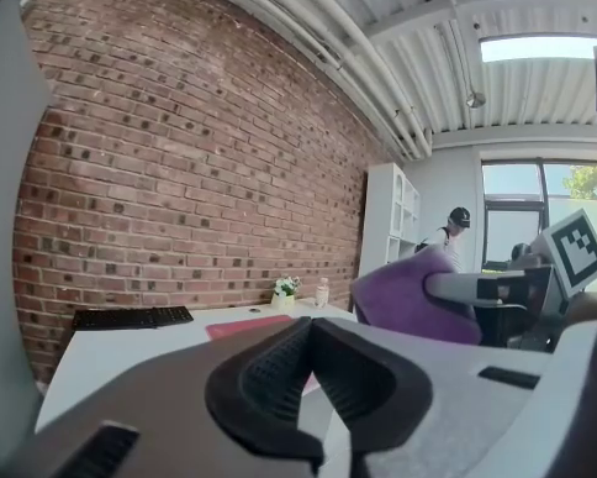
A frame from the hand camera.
Input: What's the range from the camera to the spot at x=230, y=346 in m?
Output: The camera is 0.08m from the spot at x=230, y=346.
Input: What's the spatial distance between the spot at x=461, y=132 and the spot at x=337, y=377 in m?
Output: Looks like 3.31m.
Input: How far away from the viewer does the spot at x=448, y=111 sit in m?
Output: It's roughly 1.63m from the lens.
